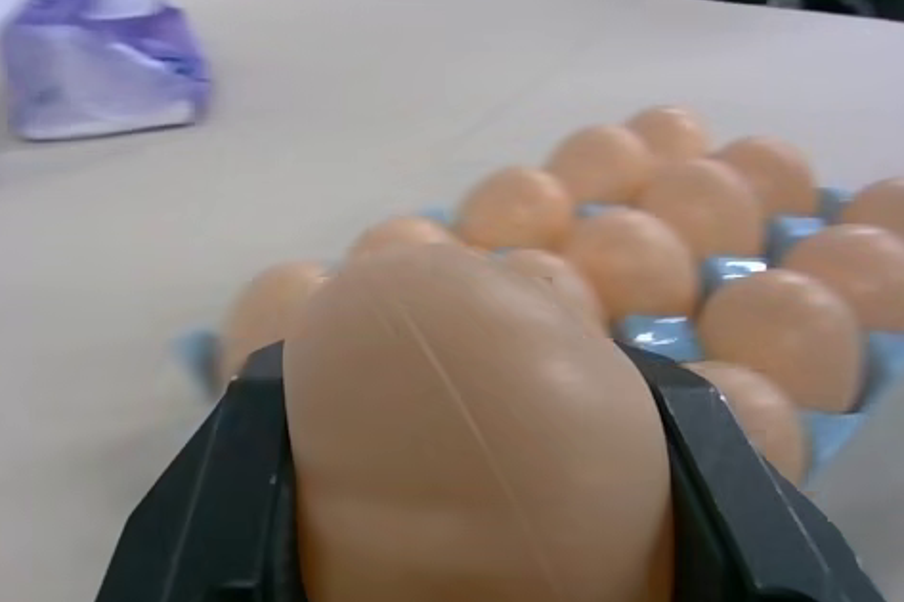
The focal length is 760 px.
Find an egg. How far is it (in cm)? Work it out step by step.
Position in the image: (486, 547)
Edge pixels: (296, 501), (667, 468)
Span in pixels = √((667 - 296)² + (501 - 468)²) = 372 px
Actual span ≈ 3.3 cm
Distance from the camera = focal length · actual span / span in pixels = 760 · 3.3 / 372 = 6.7 cm
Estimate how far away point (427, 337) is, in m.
0.066
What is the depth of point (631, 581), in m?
0.063
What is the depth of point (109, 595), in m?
0.060
